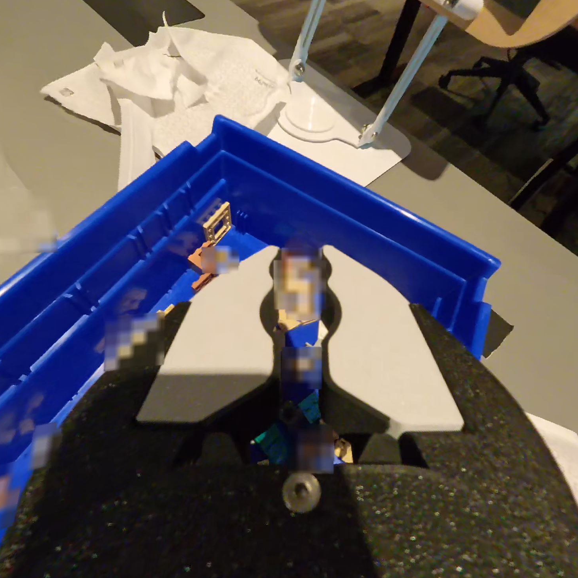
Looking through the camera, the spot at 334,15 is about 83 inches away.
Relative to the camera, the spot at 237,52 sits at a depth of 13 inches.
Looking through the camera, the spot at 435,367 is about 3 inches away.
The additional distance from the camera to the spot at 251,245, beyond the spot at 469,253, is 4 inches.
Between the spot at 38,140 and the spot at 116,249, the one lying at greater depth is the spot at 38,140.
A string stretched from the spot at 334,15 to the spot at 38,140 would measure 102 inches.
